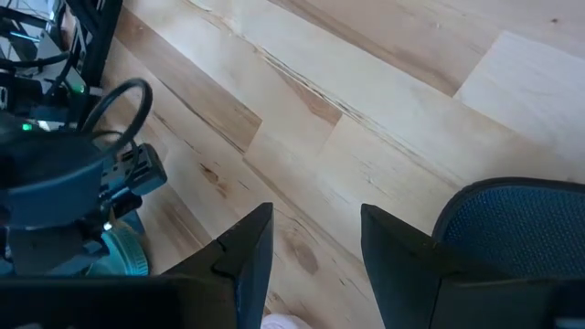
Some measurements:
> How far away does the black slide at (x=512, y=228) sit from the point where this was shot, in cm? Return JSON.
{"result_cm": 13.8}
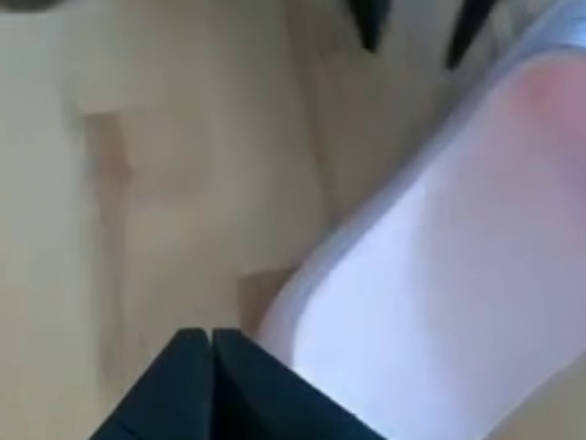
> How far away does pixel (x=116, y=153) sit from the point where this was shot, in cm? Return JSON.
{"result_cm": 24.2}
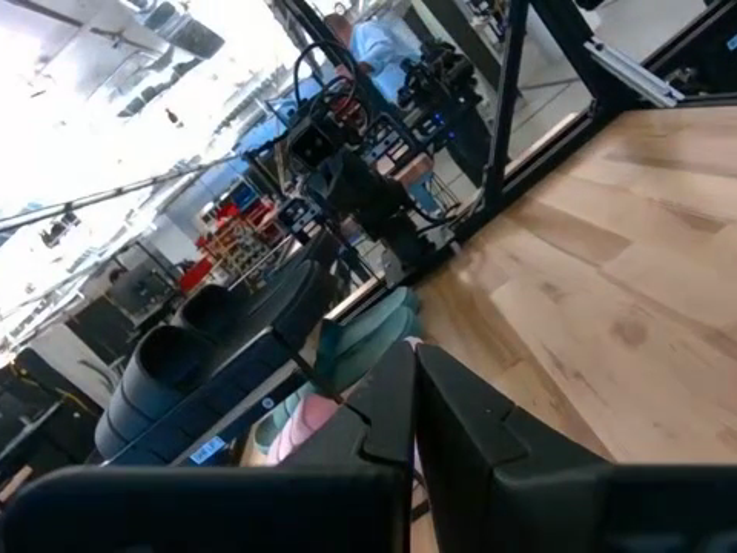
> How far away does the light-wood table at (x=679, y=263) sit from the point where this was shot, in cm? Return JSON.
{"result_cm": 37.1}
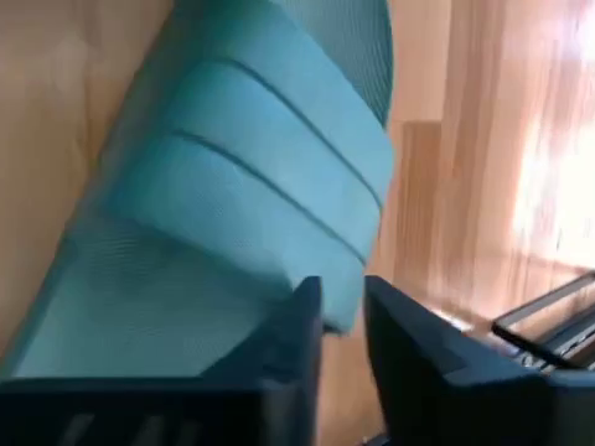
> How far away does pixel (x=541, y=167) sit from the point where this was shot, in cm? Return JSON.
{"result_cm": 30.2}
